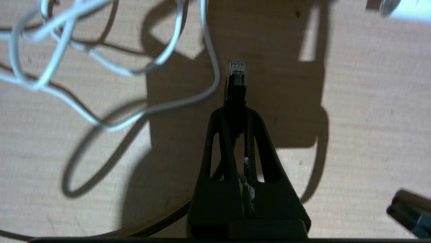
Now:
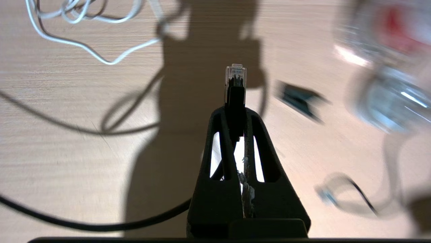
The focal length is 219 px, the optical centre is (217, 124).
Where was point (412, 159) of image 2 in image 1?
out of view
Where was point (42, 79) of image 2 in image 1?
out of view
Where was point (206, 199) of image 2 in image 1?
on the gripper
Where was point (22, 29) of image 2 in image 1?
out of view
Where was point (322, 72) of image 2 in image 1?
out of view
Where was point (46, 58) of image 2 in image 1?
out of view
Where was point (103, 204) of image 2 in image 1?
out of view
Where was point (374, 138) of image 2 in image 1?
out of view
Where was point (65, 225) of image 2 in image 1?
out of view
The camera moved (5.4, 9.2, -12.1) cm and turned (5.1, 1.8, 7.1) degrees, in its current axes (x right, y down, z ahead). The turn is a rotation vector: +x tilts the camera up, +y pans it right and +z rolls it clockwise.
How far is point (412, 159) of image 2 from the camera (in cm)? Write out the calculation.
Same point in image 1: out of view, so can't triangulate
Depth ≈ 30.9 cm
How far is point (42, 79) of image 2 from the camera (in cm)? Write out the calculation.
Same point in image 1: out of view, so can't triangulate
Depth ≈ 25.2 cm
